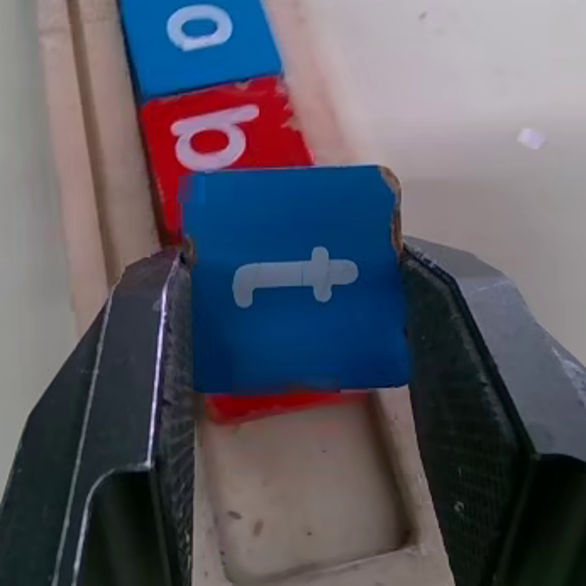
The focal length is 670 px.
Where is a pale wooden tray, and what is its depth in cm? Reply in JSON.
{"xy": [312, 505], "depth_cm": 11.4}
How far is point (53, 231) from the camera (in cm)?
13.9
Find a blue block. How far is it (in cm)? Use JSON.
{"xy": [195, 27], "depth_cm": 15.1}
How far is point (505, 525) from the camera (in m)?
0.061
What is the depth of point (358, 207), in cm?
9.7
